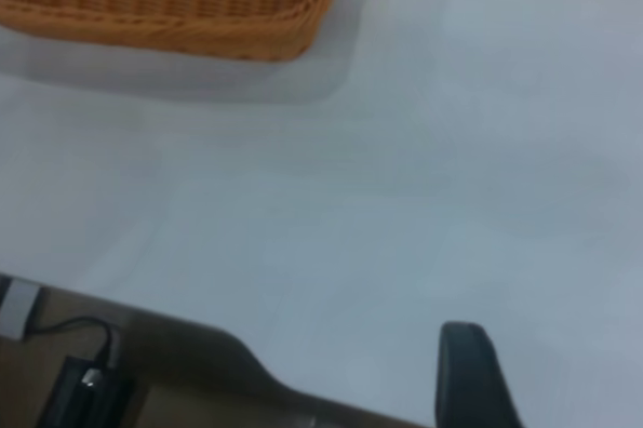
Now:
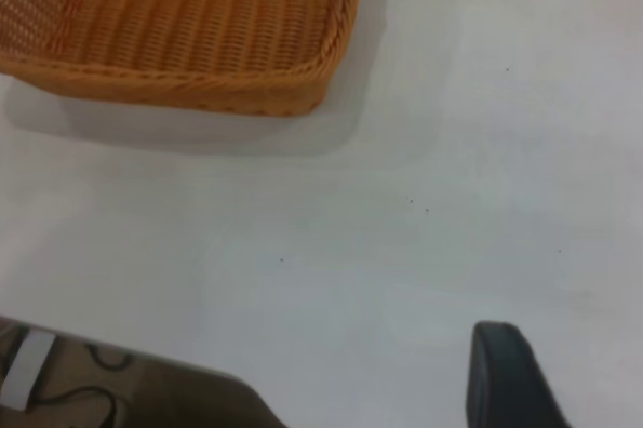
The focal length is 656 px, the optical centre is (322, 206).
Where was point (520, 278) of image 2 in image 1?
[510, 231]
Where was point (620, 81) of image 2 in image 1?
[622, 23]
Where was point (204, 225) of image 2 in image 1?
[189, 176]
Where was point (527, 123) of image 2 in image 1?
[523, 69]
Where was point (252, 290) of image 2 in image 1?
[239, 243]
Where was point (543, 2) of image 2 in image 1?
out of view
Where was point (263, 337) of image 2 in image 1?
[251, 291]
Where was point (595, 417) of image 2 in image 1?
[580, 370]
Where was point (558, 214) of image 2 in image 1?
[551, 165]
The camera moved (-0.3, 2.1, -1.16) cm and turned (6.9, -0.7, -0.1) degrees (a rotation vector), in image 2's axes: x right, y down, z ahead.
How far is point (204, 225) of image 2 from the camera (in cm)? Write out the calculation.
Match in image 1: (189, 176)
Lens distortion: small
With the camera's turn undone = (189, 176) rotated by (-6.9, 0.7, 0.1) degrees = (197, 255)
Parallax in y = 255 − 225 = 30 px
Pixels from centre = 255 − 206 = 49 px
Depth = (focal length × move down − pixels from centre × move ahead) / parallax = (656 × 2.1 − 49 × (-1.16)) / 30 = (1377.6 − (-56.84)) / 30 = 1434.44 / 30 = 47.8 cm
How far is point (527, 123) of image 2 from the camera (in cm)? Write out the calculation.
Match in image 1: (523, 69)
Lens distortion: small
With the camera's turn undone = (523, 69) rotated by (-6.9, 0.7, 0.1) degrees = (528, 150)
Parallax in y = 150 − 123 = 27 px
Pixels from centre = 150 − 206 = -56 px
Depth = (focal length × move down − pixels from centre × move ahead) / parallax = (656 × 2.1 − (-56) × (-1.16)) / 27 = (1377.6 − 64.96) / 27 = 1312.64 / 27 = 48.6 cm
